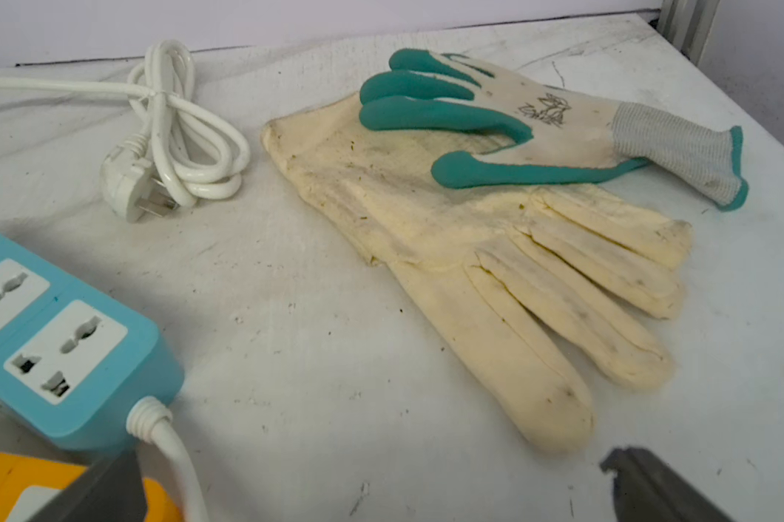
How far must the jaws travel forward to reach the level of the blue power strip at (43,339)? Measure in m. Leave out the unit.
0.09

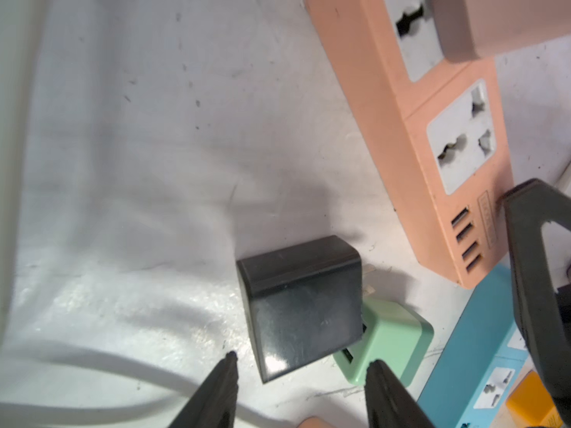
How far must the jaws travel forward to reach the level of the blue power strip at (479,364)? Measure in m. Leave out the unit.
0.06

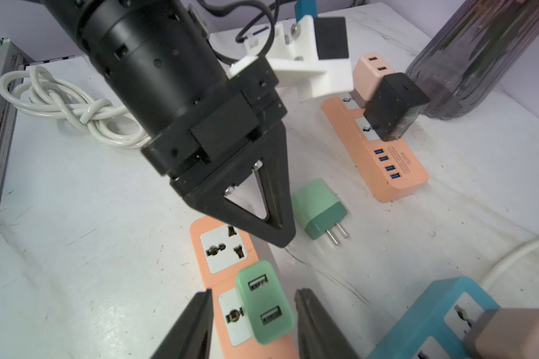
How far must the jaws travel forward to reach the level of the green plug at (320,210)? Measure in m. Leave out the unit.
0.12

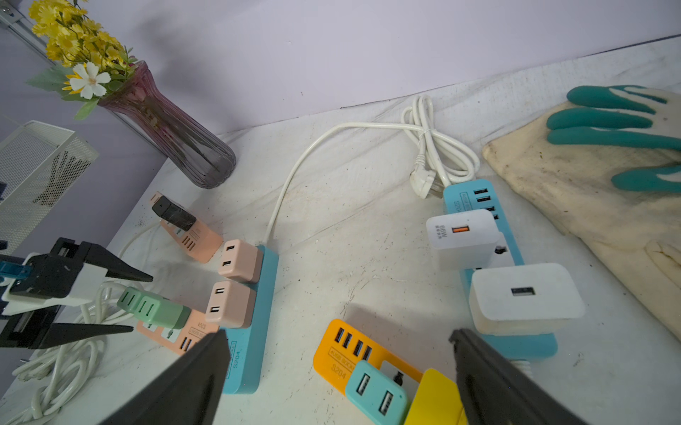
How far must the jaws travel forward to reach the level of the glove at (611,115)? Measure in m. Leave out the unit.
0.19

